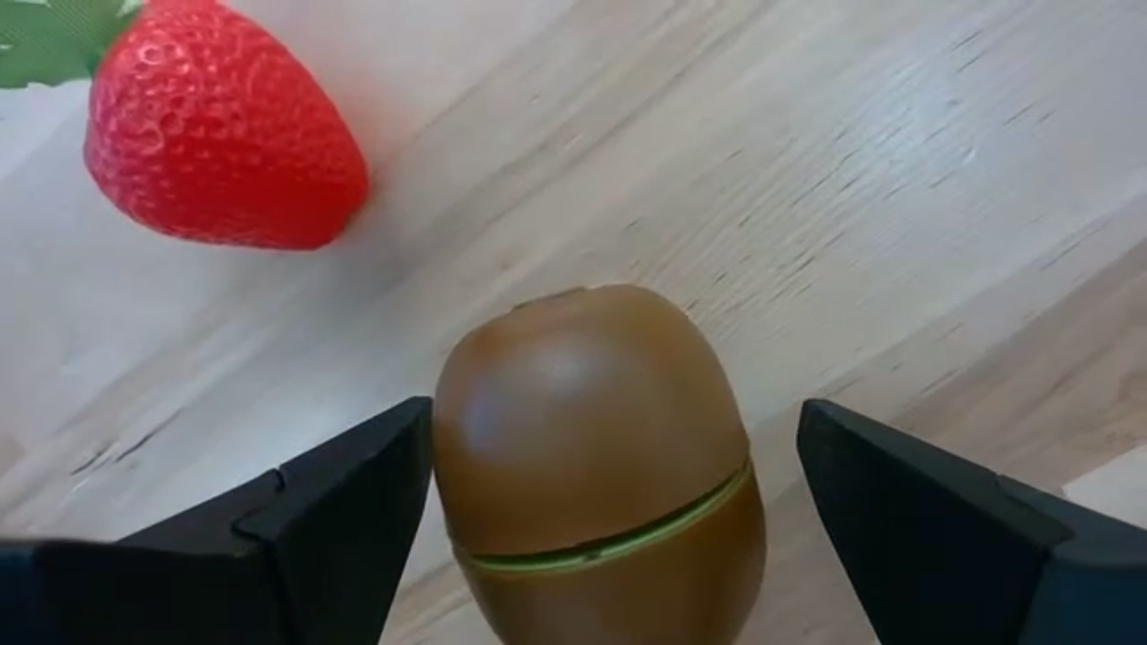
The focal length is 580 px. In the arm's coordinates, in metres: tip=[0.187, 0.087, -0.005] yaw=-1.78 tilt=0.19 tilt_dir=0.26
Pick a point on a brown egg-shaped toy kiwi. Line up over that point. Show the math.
Brown egg-shaped toy kiwi: at (595, 455)
Spot straight below the gripper: (631, 429)
Error right in the image ≈ -0.005 m
Error up in the image ≈ 0.005 m (measured in the arm's xy plane; from this camera angle, the point appears below the landing spot)
Image right, in the arm's axes = (cos(yaw), sin(yaw)) = (cos(-1.78), sin(-1.78)) = (-0.208, -0.978)
Image up, in the arm's axes = (-sin(yaw), cos(yaw)) = (0.978, -0.208)
Move = error right × image right + error up × image up = -0.005 × (-0.208, -0.978) + 0.005 × (0.978, -0.208) = (0.006, 0.004) m
Target = tip + move = (0.187, 0.087) + (0.006, 0.004) = (0.193, 0.091) m
Distance to move = √(0.006² + 0.004²) = 0.007 m
Lined up already (within 0.02 m)? 0.007 < 0.02, so yes
